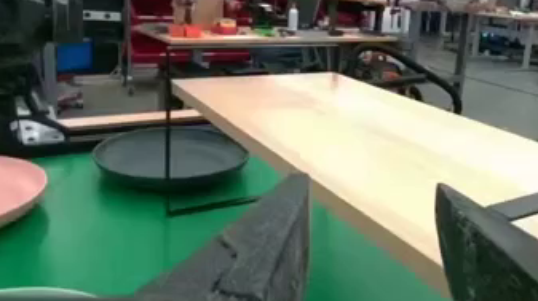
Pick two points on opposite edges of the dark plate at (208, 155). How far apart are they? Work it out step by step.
True span ≈ 18.9 cm
Opposite edges: (94, 159), (246, 159)
Span in the image = 246 - 94 = 152 px
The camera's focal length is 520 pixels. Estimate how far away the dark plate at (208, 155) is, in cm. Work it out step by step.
Depth = focal length · true span / span in the image = 520 · 18.9 / 152 = 64.7 cm
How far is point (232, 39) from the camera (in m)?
3.016
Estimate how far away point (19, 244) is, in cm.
45.6
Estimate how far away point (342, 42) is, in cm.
338.8
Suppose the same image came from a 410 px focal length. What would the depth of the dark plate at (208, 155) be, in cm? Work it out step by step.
Depth = focal length · true span / span in the image = 410 · 18.9 / 152 = 51.0 cm
